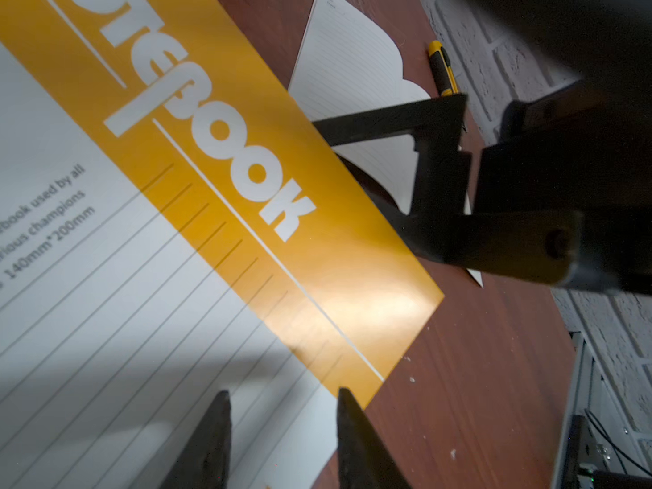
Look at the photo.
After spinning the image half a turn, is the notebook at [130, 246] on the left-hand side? no
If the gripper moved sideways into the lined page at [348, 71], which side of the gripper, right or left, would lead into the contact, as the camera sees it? right
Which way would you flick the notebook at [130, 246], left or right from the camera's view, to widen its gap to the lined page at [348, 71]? left
